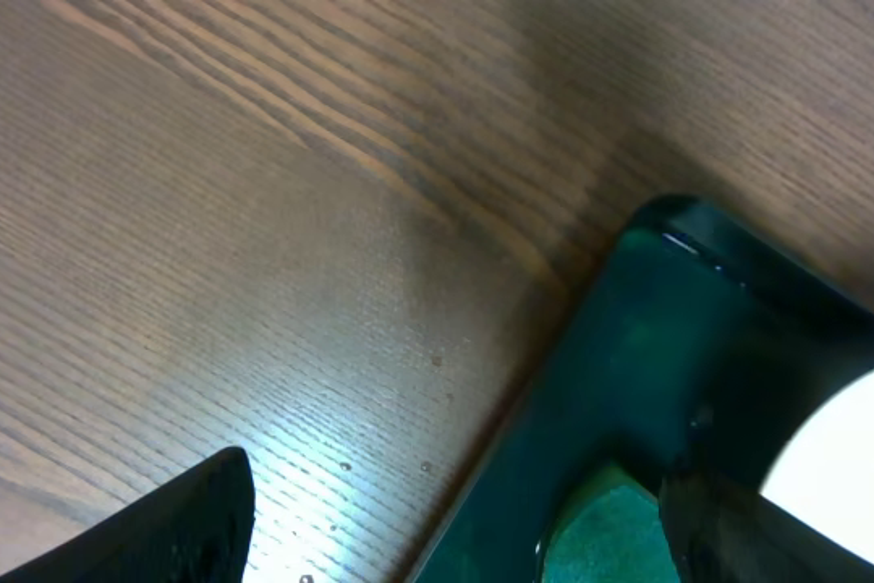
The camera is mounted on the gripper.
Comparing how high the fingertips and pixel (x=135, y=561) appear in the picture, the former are higher.
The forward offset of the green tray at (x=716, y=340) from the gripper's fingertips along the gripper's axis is 14.5 centimeters.
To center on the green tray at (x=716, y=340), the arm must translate right.
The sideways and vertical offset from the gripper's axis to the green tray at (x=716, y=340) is 12.4 centimeters right and 5.9 centimeters down.
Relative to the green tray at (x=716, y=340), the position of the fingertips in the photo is lower.
